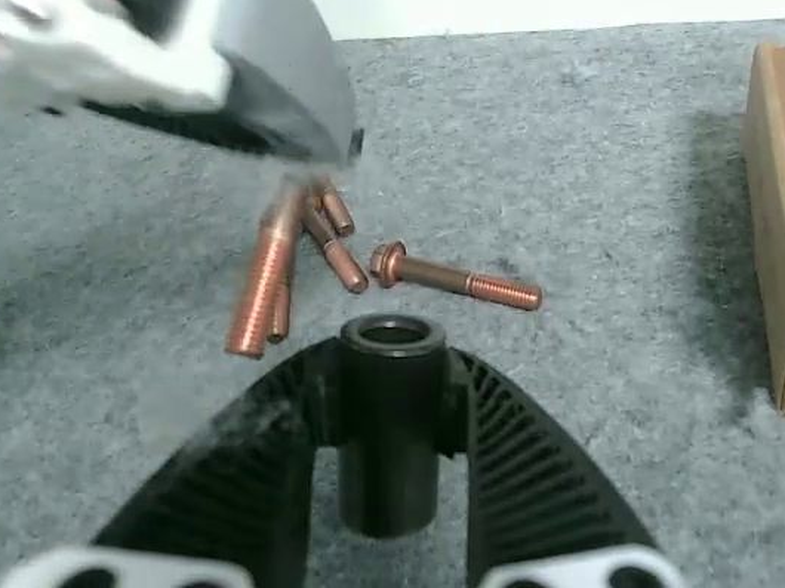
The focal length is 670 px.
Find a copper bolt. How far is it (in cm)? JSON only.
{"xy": [393, 265], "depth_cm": 28.6}
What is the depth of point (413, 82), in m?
0.44
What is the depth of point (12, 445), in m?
0.26
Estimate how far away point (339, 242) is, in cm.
31.2
